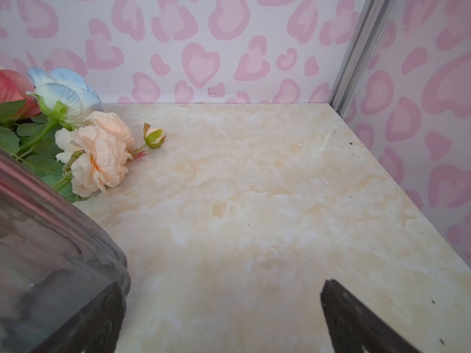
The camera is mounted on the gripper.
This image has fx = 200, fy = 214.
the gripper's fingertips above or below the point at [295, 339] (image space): above
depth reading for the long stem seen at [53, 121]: 25 centimeters
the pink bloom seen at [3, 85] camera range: 24 centimeters
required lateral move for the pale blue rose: left
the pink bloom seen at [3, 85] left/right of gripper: left
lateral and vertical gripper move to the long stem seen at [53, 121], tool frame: left: 21 centimeters, then up: 3 centimeters
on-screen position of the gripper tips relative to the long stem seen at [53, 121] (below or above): below
